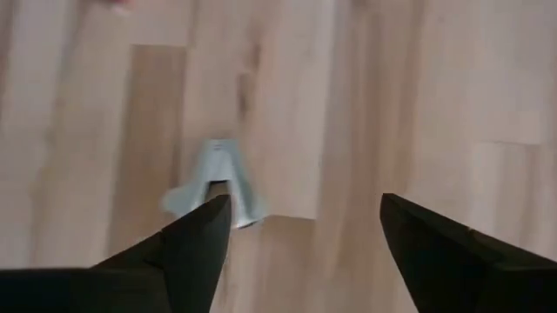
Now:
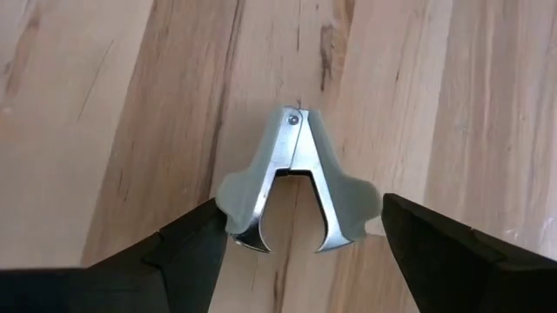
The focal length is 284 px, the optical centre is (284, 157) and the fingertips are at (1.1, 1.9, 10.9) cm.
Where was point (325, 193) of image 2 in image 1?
[238, 192]
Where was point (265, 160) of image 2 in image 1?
[200, 176]
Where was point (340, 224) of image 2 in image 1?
[246, 211]
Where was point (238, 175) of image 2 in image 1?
[178, 189]
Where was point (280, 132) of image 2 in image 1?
[209, 157]
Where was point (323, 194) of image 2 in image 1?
[236, 193]
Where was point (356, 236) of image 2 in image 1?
[257, 217]
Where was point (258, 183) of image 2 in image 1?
[195, 191]
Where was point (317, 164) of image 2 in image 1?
[233, 175]
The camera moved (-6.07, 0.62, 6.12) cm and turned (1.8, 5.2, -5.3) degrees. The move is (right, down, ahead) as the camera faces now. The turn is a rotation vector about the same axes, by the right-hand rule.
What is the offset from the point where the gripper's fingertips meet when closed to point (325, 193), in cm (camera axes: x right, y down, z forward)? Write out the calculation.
Match in image 1: (238, 192)
Lens distortion: small
With the camera's turn undone = (238, 192) rotated by (-1.8, -5.2, 5.3) degrees = (207, 196)
Disparity in x = 207 - 325 = -118 px
Pixels from centre = 207 - 284 = -77 px
Depth = (focal length * move right - pixels from centre * move ahead) / disparity = (284 * (-6.07) - (-77) * 6.12) / (-118) = (-1723.88 - (-471.24)) / (-118) = -1252.64 / (-118) = 10.6 cm
Right of the camera = (x - centre x) * depth / focal length = (325 - 284) * 10.6 / 284 = 1.5 cm
Down from the camera = (y - centre y) * depth / focal length = (193 - 157) * 10.6 / 284 = 1.3 cm
Offset = (right, down, depth) - fingertips = (1.5, 1.3, 10.6) - (1.1, 1.9, 10.9) = (0.4, -0.6, -0.3) cm
Is that point where the fingertips would close? yes
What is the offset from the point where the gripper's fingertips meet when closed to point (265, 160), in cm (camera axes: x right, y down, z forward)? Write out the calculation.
Match in image 1: (200, 176)
Lens distortion: small
With the camera's turn undone = (200, 176) rotated by (-1.8, -5.2, 5.3) degrees = (169, 176)
Disparity in x = 169 - 265 = -96 px
Pixels from centre = 169 - 284 = -115 px
Depth = (focal length * move right - pixels from centre * move ahead) / disparity = (284 * (-6.07) - (-115) * 6.12) / (-96) = (-1723.88 - (-703.8)) / (-96) = -1020.08 / (-96) = 10.6 cm
Right of the camera = (x - centre x) * depth / focal length = (265 - 284) * 10.6 / 284 = -0.7 cm
Down from the camera = (y - centre y) * depth / focal length = (160 - 157) * 10.6 / 284 = 0.1 cm
Offset = (right, down, depth) - fingertips = (-0.7, 0.1, 10.6) - (1.1, 1.9, 10.9) = (-1.8, -1.8, -0.3) cm
Is that point where the fingertips would close? maybe
